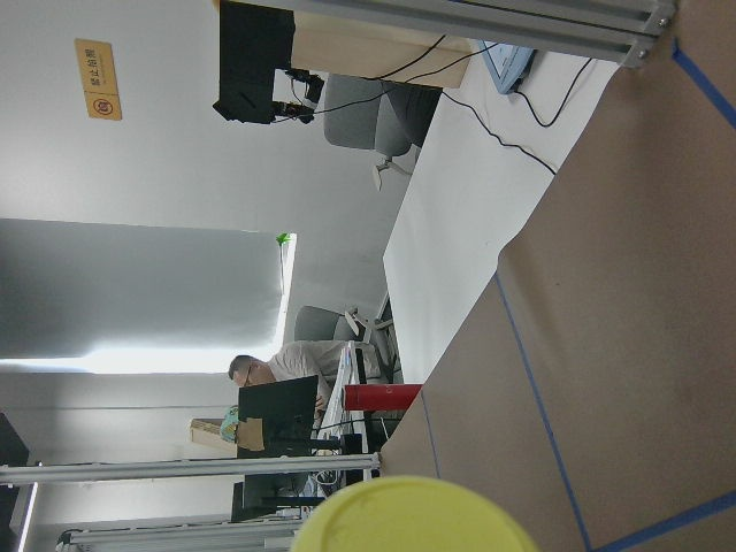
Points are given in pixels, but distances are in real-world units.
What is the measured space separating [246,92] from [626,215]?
3.006 ft

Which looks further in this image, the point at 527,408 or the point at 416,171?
the point at 416,171

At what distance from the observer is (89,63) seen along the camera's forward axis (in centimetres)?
244.3

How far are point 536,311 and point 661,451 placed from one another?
0.247 metres

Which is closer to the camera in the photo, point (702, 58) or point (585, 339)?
point (702, 58)

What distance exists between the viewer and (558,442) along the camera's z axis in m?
0.651

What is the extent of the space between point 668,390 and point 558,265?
0.214 m

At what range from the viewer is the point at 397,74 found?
3.922 ft

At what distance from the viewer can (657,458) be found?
0.497 m

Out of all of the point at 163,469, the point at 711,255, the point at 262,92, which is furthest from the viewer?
the point at 163,469

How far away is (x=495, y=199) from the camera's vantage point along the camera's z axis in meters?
1.052

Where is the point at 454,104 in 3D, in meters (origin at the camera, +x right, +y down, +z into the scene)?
(0.203, -0.406, 1.267)

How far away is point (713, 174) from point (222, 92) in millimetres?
1024

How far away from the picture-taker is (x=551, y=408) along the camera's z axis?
66.7 cm

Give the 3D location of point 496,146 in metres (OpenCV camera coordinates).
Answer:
(0.252, -0.254, 1.059)

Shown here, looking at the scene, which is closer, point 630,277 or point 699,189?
point 699,189

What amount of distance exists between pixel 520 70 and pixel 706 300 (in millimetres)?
606

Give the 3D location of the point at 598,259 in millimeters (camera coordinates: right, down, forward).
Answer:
(253, -17, 587)

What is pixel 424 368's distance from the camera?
4.614ft

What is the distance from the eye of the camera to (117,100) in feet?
8.528

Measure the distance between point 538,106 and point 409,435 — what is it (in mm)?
733

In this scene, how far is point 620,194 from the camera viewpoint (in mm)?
558

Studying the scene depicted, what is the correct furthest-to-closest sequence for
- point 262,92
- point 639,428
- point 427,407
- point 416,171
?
point 416,171, point 262,92, point 427,407, point 639,428
